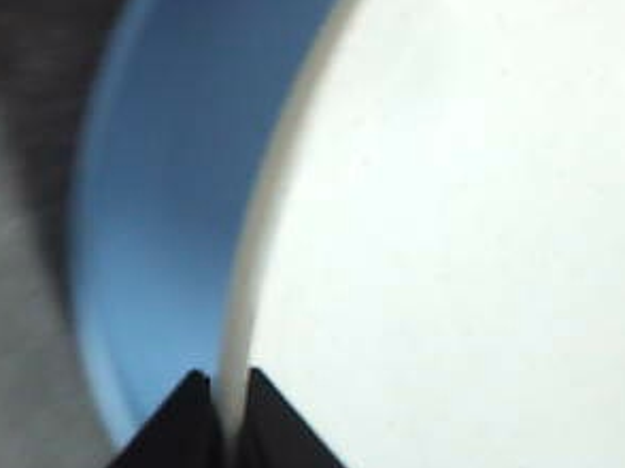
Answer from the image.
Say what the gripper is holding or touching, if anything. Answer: The gripper appears to have the rim of a large white plate-like object between its fingertips.
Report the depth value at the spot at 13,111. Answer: Somewhere near 7.9 in.
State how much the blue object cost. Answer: The photo doesn't show its price, so I can't tell.
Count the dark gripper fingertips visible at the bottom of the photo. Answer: Two fingertips
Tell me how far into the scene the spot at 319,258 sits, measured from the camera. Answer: 5.0 in.
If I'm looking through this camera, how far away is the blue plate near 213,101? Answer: The camera is 8.6 in from the blue plate near 213,101.
